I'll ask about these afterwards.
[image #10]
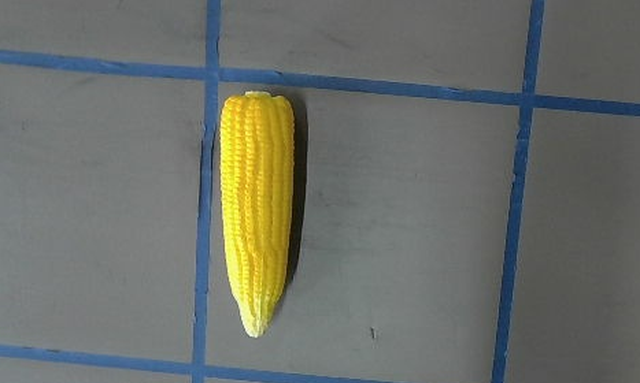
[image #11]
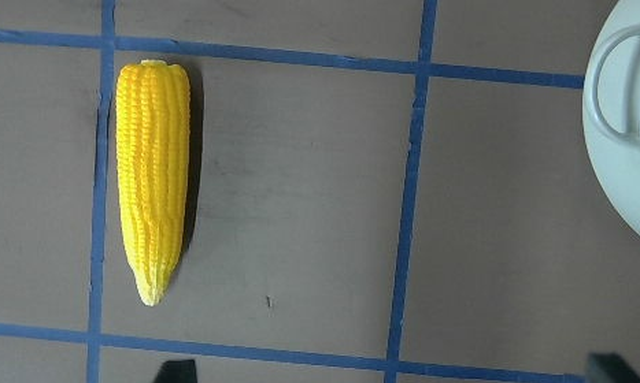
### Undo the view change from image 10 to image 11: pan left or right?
left

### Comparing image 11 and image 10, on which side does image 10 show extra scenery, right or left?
left

